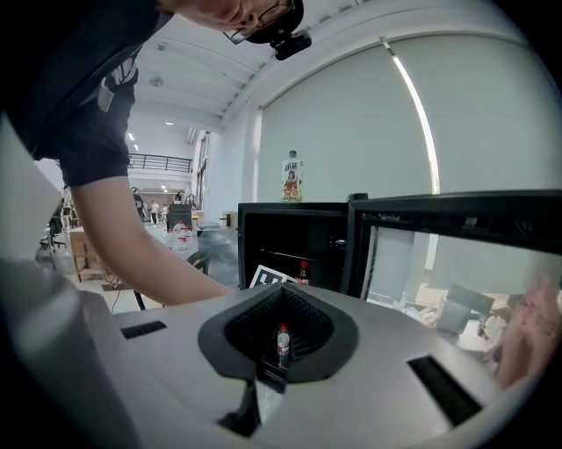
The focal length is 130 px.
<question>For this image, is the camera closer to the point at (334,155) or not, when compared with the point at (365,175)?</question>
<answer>no</answer>
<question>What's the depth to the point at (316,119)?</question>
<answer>~111.0 centimeters</answer>
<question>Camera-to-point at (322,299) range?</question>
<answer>~7.8 centimeters</answer>
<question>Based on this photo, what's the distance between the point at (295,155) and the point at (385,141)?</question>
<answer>~74.3 centimeters</answer>
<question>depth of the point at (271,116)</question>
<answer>~162.3 centimeters</answer>
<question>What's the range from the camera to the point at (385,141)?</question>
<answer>~70.5 centimeters</answer>
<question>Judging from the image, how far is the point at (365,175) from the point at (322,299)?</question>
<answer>~102.6 centimeters</answer>
